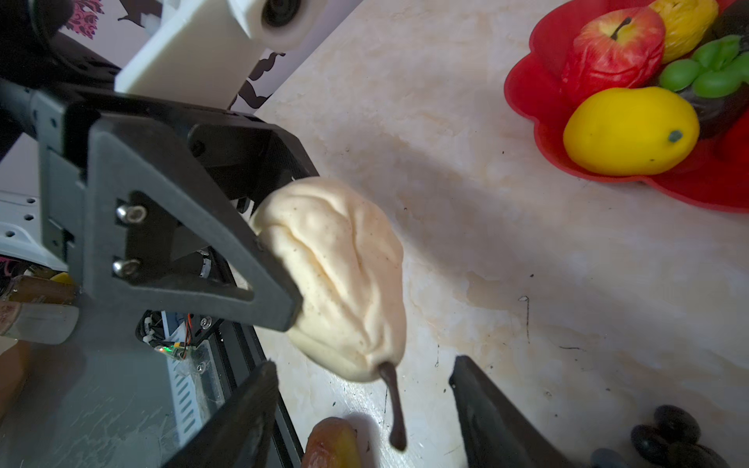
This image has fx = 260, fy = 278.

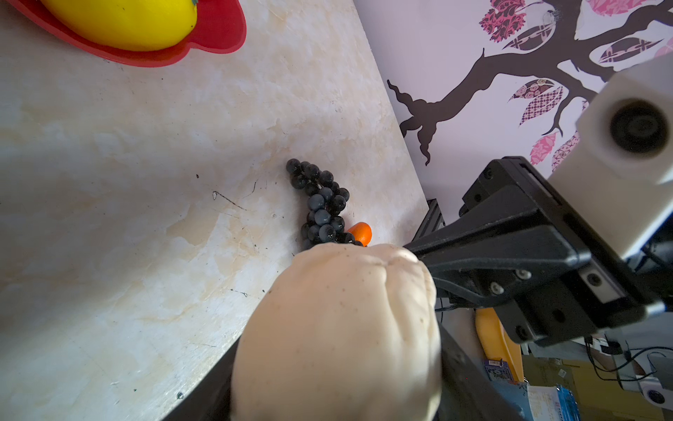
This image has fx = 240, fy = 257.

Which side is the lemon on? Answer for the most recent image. left
